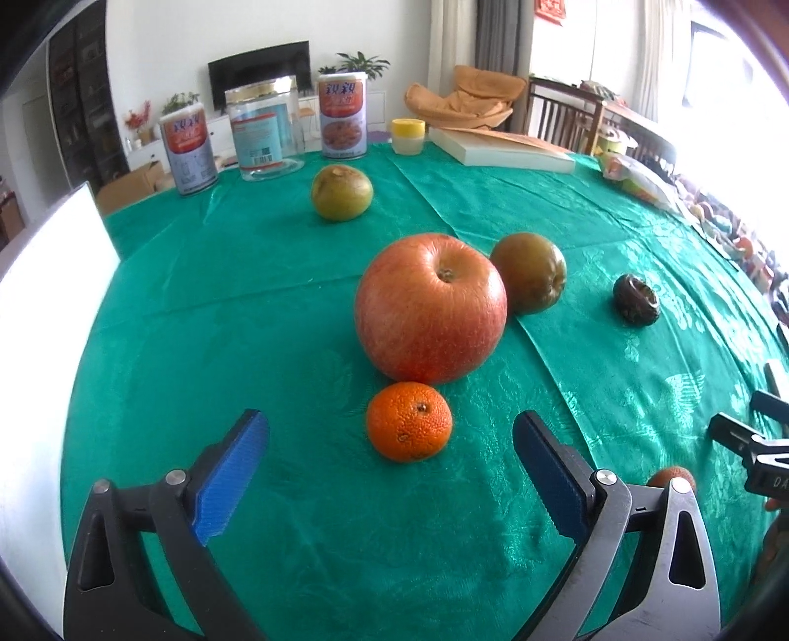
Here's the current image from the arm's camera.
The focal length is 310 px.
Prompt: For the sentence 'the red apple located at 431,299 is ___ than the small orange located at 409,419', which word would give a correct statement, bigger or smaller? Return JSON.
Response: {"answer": "bigger"}

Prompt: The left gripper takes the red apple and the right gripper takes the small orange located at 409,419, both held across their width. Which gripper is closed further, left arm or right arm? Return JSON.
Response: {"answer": "right arm"}

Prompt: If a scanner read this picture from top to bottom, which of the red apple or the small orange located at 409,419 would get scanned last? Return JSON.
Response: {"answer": "the small orange"}

